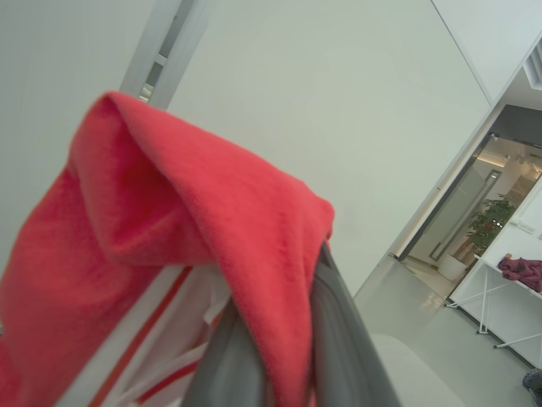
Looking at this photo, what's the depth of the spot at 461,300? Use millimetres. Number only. 3401
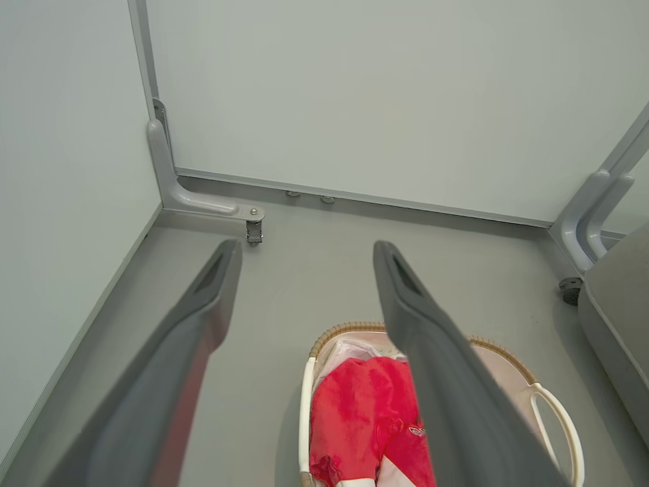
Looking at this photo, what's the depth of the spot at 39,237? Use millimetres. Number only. 334
